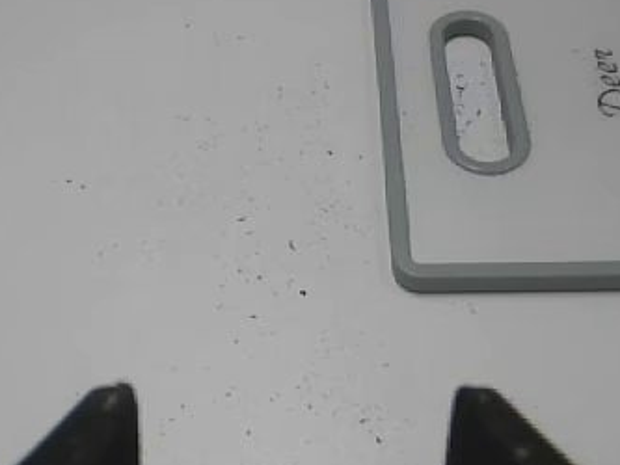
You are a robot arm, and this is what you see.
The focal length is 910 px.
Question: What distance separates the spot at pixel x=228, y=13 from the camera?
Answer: about 50.5 cm

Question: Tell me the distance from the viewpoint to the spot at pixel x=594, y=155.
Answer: about 43.2 cm

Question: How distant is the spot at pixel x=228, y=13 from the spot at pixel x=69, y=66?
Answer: about 9.2 cm

